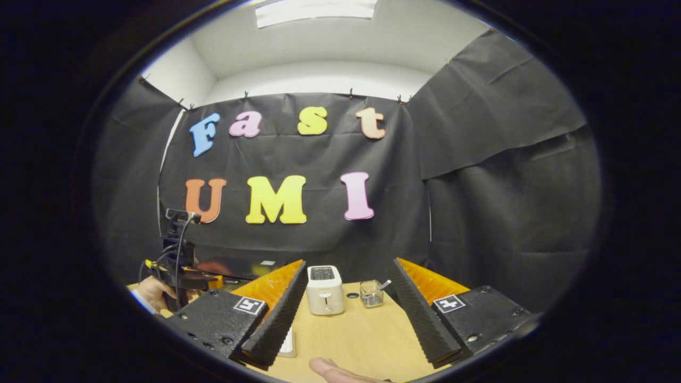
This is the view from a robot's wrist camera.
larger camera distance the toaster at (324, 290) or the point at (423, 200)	point at (423, 200)
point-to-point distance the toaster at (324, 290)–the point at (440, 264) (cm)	75
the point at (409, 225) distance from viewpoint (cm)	99
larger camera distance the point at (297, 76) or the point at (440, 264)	point at (297, 76)
